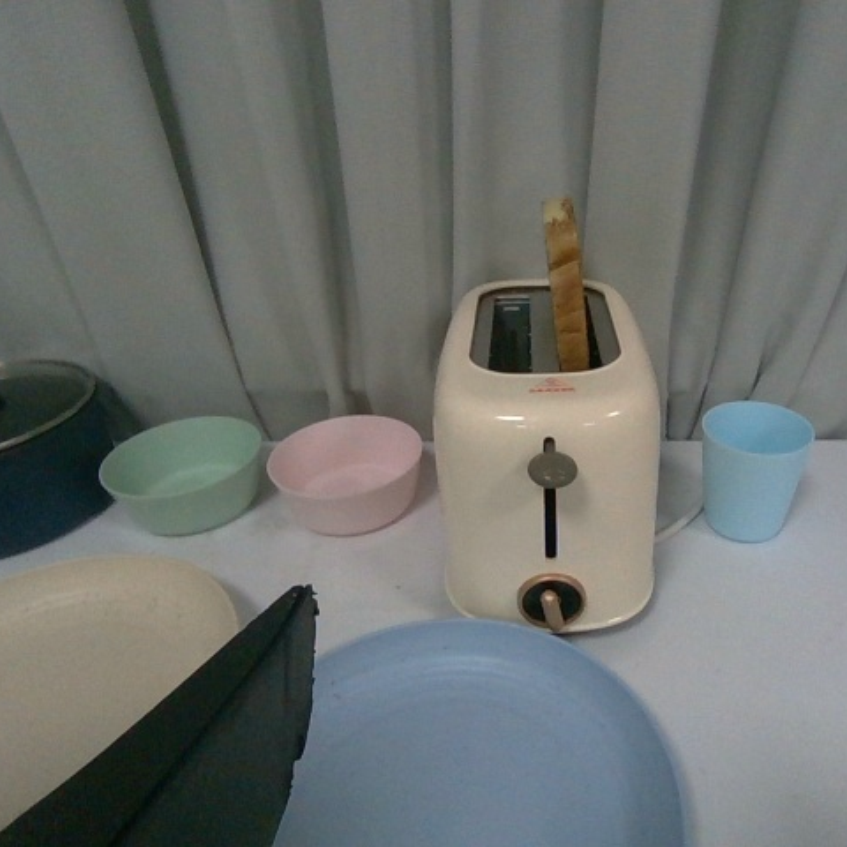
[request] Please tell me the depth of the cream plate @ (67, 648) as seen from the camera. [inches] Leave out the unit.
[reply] 17.0
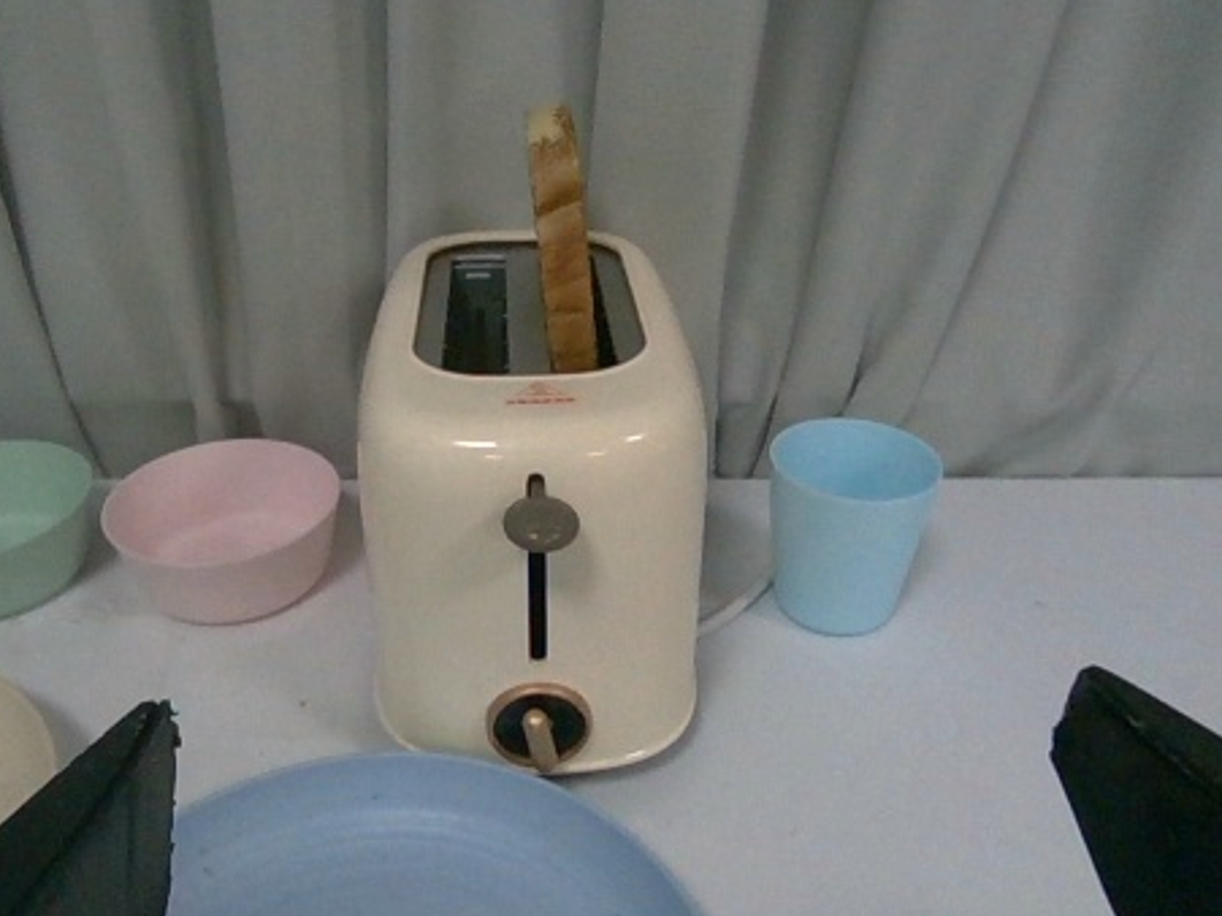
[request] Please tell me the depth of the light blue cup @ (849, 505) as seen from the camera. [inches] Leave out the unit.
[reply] 18.1
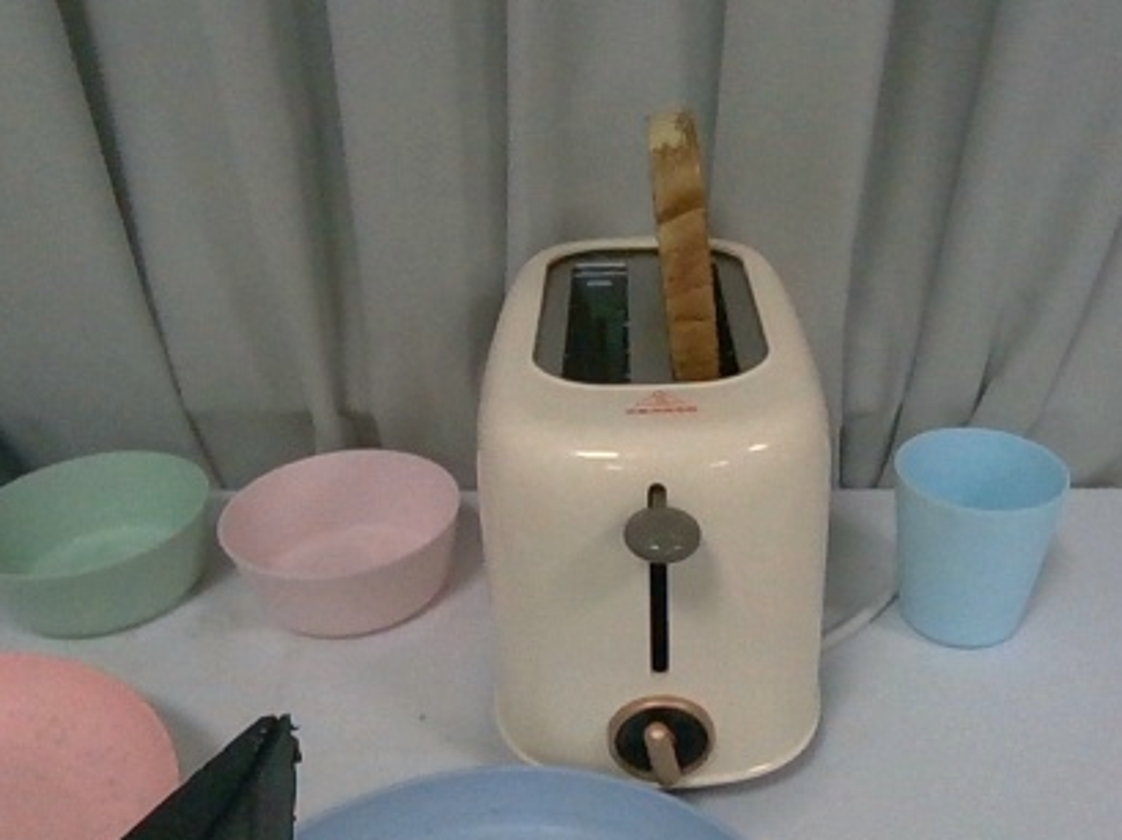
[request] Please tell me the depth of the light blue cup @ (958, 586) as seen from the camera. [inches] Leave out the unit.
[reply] 19.1
